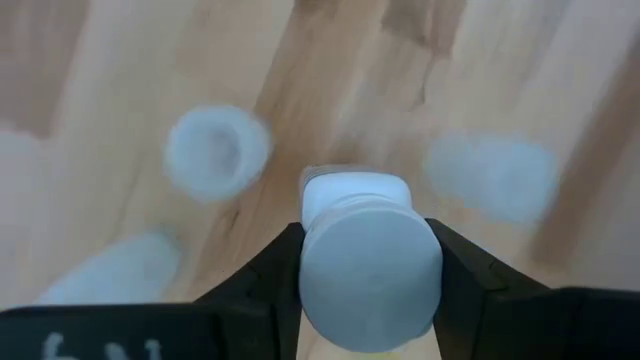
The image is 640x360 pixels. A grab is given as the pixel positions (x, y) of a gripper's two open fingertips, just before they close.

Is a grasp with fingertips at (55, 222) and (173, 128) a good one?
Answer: No

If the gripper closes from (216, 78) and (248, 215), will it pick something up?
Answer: Yes

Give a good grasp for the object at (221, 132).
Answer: [[214, 90], [251, 204]]

